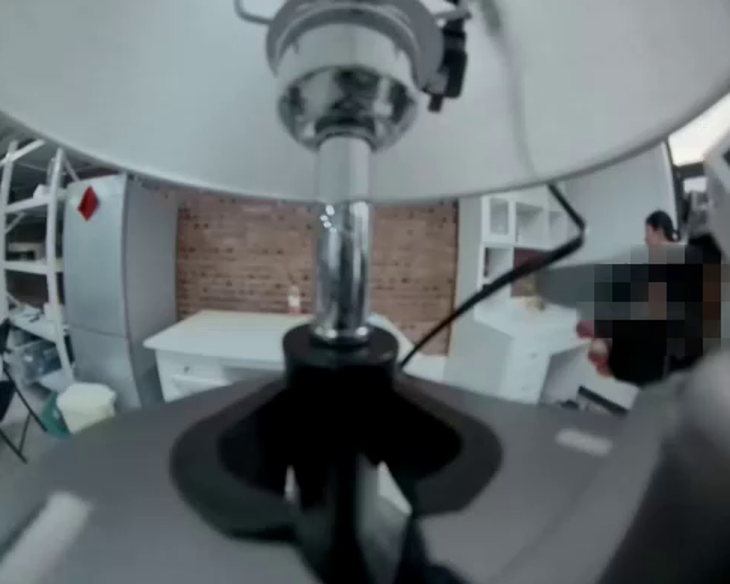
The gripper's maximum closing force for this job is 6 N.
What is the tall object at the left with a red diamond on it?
It is a silver-grey refrigerator.
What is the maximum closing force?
The maximum closing force is 6 N.
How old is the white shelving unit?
I can't tell its age from the photo.
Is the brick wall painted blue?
No, it's reddish-brown.
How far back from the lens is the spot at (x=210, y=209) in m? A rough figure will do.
1.3 metres
